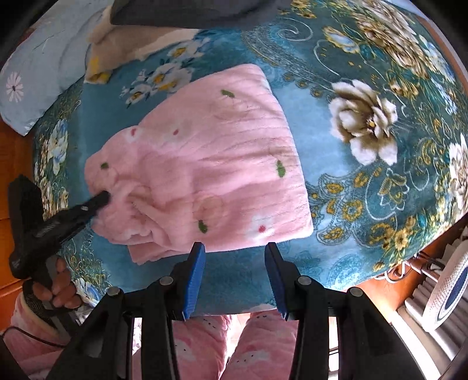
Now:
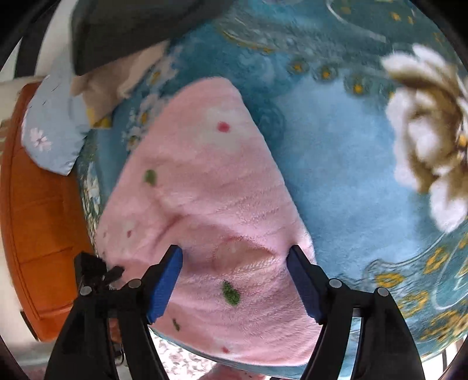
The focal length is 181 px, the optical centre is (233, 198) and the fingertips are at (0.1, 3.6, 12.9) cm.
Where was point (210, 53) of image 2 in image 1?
[234, 51]
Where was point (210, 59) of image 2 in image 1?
[234, 55]
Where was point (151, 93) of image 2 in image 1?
[172, 62]
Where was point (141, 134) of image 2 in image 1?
[152, 91]
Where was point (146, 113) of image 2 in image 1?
[162, 76]
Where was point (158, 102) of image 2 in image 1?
[178, 70]
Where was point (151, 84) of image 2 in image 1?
[174, 56]
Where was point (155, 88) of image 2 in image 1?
[178, 60]
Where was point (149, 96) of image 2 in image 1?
[169, 64]
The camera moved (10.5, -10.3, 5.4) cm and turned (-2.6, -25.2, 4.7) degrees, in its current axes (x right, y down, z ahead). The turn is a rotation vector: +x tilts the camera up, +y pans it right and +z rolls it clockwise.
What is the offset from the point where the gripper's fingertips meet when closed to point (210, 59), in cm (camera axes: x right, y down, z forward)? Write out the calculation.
In image 1: (234, 55)
Lens distortion: significant, but it mostly cancels in the depth
Without the rotation = (234, 55) rotated by (2.6, 25.2, -4.7) degrees = (307, 24)
Parallax in x = 307 - 210 = 97 px
Pixels from centre = 307 - 233 = 74 px
Depth = (focal length * move right - pixels from centre * move ahead) / parallax = (181 * 10.5 - 74 * 5.4) / 97 = (1900.5 - 399.6) / 97 = 1500.9 / 97 = 15.5 cm
Right of the camera ~ -2.5 cm
Down from the camera ~ -15.4 cm
From the fingertips = (right, down, depth) - fingertips = (-2.5, -15.4, 15.5) - (0.1, 3.6, 12.9) = (-2.6, -19.0, 2.6) cm
Would closing now pinch that exact spot? no
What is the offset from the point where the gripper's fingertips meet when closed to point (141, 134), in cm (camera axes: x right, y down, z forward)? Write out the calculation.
In image 1: (152, 91)
Lens distortion: too large to triangulate
Depth ~ 24.5 cm
Right of the camera ~ -14.4 cm
Down from the camera ~ -10.0 cm
From the fingertips = (right, down, depth) - fingertips = (-14.4, -10.0, 24.5) - (0.1, 3.6, 12.9) = (-14.5, -13.6, 11.6) cm
Would closing now pinch that exact spot? no
